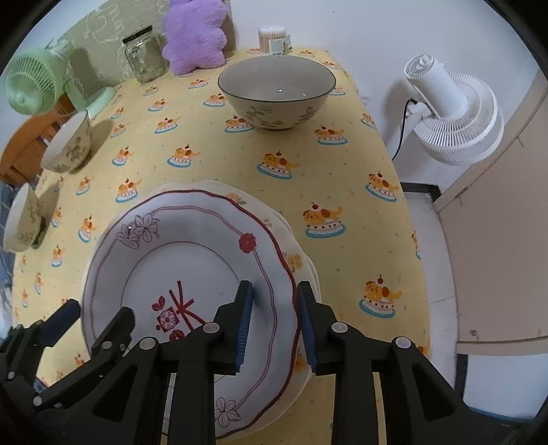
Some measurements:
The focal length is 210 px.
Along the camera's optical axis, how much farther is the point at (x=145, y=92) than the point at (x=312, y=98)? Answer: 0.145 m
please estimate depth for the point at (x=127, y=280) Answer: 0.137 m
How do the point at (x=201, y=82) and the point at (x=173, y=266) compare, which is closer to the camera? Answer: the point at (x=173, y=266)
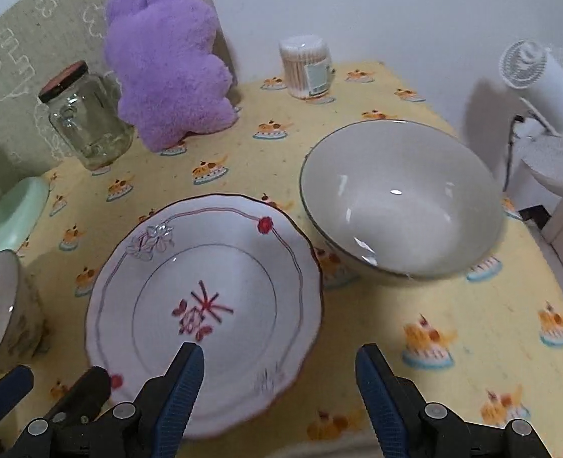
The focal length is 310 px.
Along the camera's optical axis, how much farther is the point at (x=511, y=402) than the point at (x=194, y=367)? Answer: 0.039 m
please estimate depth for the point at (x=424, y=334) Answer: 0.181 m
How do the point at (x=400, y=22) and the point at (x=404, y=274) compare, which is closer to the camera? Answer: the point at (x=404, y=274)
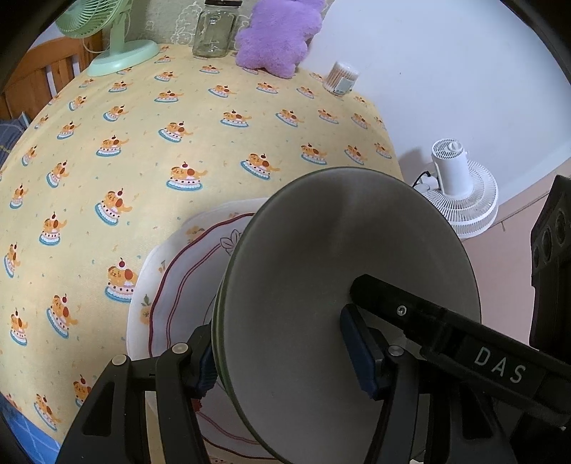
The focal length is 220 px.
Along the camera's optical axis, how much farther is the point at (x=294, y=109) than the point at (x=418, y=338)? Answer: 0.220 m
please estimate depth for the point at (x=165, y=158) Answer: 0.193 m
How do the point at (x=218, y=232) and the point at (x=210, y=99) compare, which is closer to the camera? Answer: the point at (x=218, y=232)
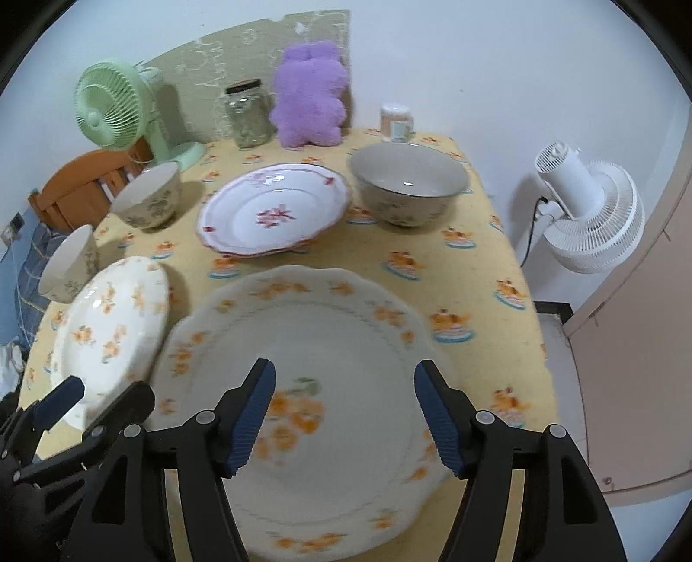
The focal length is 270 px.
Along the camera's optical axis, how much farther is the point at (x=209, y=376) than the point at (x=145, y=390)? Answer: 0.077 m
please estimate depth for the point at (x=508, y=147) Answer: 0.462 m
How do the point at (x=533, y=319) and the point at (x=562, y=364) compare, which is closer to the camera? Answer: the point at (x=533, y=319)
